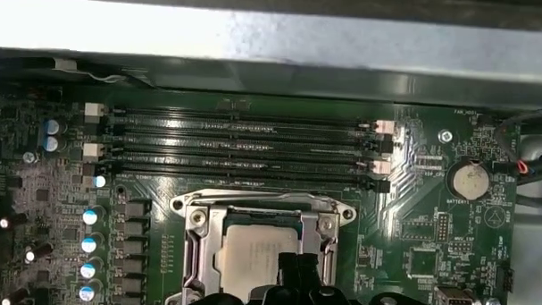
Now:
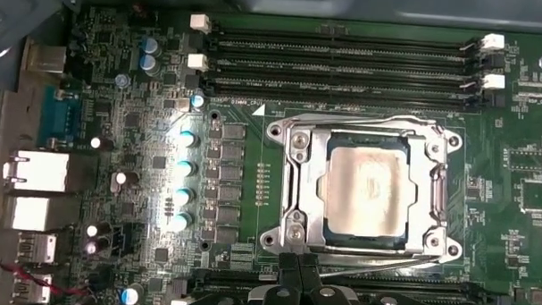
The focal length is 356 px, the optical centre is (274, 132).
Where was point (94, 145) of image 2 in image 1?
[3, 225]
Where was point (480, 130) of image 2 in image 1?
[375, 202]
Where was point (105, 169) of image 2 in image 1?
[20, 240]
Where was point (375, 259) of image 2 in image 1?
out of view
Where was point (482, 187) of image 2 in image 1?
[373, 255]
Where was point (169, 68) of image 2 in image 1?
[75, 144]
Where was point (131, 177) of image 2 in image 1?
[42, 251]
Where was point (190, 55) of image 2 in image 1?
[86, 145]
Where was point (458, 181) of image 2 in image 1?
[350, 250]
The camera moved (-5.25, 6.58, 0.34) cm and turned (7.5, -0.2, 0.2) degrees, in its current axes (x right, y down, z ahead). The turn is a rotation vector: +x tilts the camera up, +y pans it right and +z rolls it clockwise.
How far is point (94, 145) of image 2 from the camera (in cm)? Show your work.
Same point in image 1: (3, 225)
Lens distortion: small
Without the rotation = (3, 225) rotated by (-7.5, 0.2, -0.2) degrees = (-7, 278)
Disparity in y = 278 - 145 = 133 px
Pixels from centre = 278 - 132 = 146 px
Depth = (focal length · move down - pixels from centre · move ahead) / disparity = (356 · 6.58 - 146 · 0.34) / 133 = (2342.48 - 49.64) / 133 = 2292.84 / 133 = 17.2 cm
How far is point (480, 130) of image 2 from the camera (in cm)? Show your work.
Same point in image 1: (375, 202)
Lens distortion: small
Without the rotation = (375, 202) rotated by (-7.5, 0.2, -0.2) degrees = (380, 252)
Disparity in y = 252 - 130 = 122 px
Pixels from centre = 252 - 132 = 120 px
Depth = (focal length · move down - pixels from centre · move ahead) / disparity = (356 · 6.58 - 120 · 0.34) / 122 = (2342.48 - 40.8) / 122 = 2301.68 / 122 = 18.9 cm
